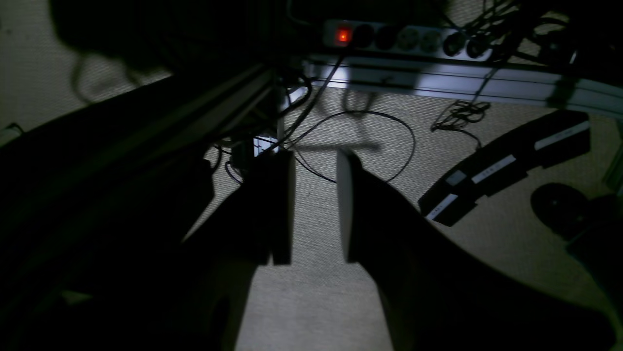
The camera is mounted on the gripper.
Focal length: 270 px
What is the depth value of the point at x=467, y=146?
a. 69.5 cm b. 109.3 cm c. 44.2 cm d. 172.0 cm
a
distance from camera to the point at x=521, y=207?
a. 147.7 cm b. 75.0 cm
b
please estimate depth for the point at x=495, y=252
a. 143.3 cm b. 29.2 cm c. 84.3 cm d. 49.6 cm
c
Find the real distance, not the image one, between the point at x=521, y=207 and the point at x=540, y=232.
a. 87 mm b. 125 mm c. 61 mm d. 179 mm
b
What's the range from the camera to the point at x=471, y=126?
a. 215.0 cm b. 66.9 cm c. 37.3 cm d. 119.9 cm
b
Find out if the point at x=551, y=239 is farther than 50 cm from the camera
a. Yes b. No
a
